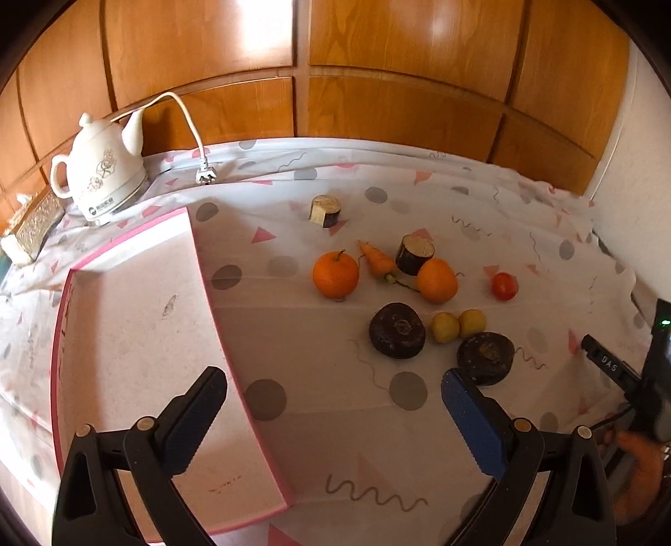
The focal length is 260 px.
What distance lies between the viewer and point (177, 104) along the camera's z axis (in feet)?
1.002

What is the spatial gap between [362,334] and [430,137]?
0.403m

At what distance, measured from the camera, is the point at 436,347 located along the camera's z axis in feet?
0.654

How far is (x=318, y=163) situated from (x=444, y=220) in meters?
0.205

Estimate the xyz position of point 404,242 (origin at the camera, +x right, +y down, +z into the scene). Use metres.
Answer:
(0.068, -0.048, 0.240)

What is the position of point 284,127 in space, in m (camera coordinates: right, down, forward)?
(-0.085, -0.288, 0.379)

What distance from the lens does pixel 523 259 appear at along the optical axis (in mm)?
281

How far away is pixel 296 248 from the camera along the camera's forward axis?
0.260 metres

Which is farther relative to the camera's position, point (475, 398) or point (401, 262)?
point (401, 262)

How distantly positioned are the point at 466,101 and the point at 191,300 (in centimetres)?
52.2

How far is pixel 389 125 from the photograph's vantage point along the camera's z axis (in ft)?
1.242

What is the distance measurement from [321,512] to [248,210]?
0.310m

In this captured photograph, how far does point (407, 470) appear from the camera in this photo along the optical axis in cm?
13.7

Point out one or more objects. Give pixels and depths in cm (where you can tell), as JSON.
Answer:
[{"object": "wood panelling", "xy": [378, 63]}, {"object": "dark round fruit", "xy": [485, 358], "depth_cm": 16.9}, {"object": "white kettle", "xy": [103, 168]}, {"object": "red tomato", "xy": [504, 286], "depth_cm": 22.7}, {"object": "dark cut stub", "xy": [414, 254], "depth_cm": 23.3}, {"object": "small carrot", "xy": [378, 261], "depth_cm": 23.7}]

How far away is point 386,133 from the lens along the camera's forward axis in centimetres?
39.1

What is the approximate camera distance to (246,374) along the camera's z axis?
175 millimetres

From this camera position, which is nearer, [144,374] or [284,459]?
[284,459]

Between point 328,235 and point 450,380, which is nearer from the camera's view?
point 450,380
